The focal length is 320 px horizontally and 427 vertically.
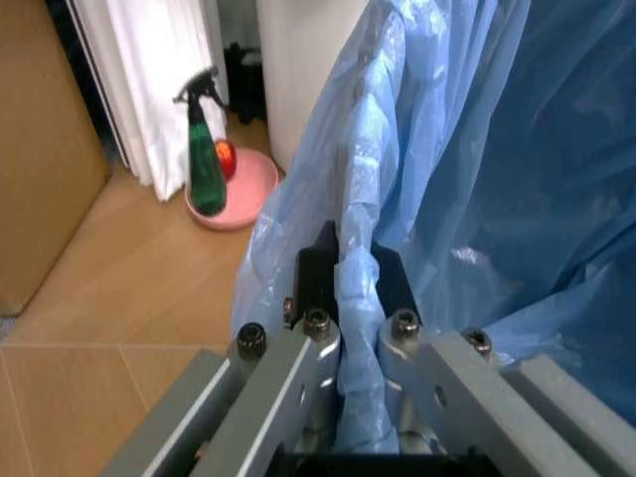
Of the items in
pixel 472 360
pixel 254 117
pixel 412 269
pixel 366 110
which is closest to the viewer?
pixel 472 360

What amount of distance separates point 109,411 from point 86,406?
0.125 feet

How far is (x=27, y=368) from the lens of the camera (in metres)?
0.527

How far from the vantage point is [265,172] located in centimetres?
78.5

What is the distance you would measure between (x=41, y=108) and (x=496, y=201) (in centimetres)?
76.2

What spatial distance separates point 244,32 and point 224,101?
0.259 m

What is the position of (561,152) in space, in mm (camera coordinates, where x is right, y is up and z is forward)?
(147, 40, 193)

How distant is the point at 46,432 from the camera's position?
0.470m

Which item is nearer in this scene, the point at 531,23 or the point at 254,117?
the point at 531,23

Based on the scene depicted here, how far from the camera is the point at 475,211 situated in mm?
227

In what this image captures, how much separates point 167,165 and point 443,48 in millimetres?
701

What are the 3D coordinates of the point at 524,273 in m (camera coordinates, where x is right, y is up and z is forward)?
(0.147, -0.018, 0.228)

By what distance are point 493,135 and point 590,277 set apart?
0.309 ft

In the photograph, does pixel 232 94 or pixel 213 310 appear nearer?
pixel 213 310

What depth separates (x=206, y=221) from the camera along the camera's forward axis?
0.688 m

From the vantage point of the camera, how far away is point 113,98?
0.672 m

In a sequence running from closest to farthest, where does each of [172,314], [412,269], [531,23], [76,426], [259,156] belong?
[531,23] → [412,269] → [76,426] → [172,314] → [259,156]

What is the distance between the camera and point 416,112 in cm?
13.7

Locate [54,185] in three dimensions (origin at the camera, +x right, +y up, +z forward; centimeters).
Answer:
(-52.1, 8.1, 63.3)

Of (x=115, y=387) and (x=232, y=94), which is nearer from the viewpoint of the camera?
(x=115, y=387)

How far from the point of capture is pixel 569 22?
0.164 meters

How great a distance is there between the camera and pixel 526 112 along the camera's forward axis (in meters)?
0.191

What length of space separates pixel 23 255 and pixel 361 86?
0.716 m
